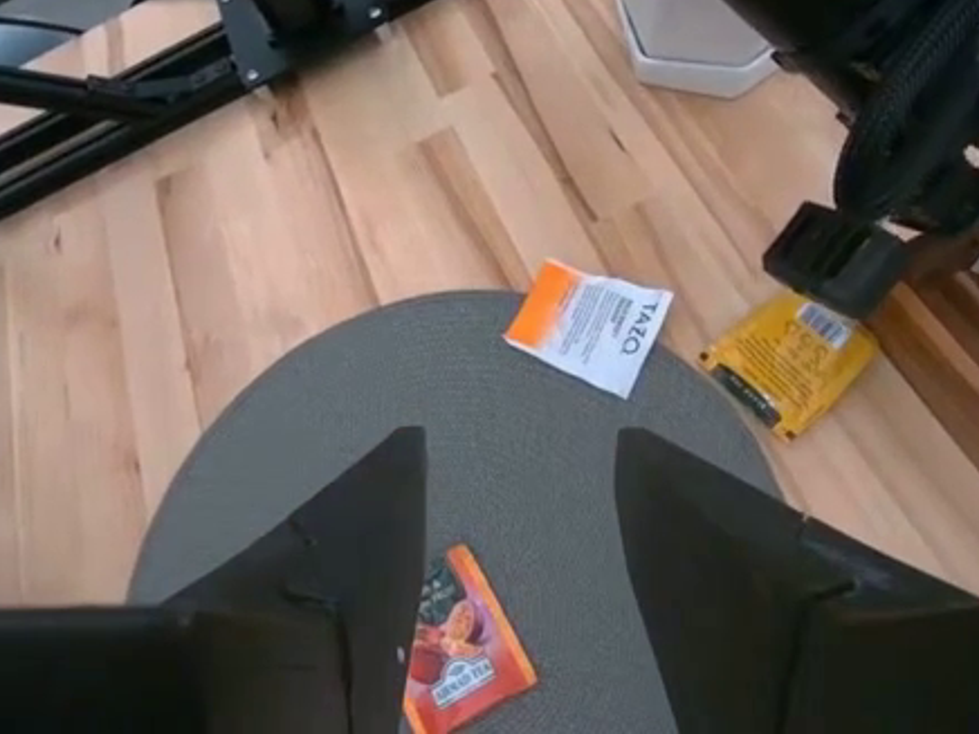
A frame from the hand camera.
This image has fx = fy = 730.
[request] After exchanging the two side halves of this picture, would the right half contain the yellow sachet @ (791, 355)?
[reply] No
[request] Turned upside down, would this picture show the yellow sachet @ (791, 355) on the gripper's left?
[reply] Yes
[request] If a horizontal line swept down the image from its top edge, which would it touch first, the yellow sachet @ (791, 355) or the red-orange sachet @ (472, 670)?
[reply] The yellow sachet
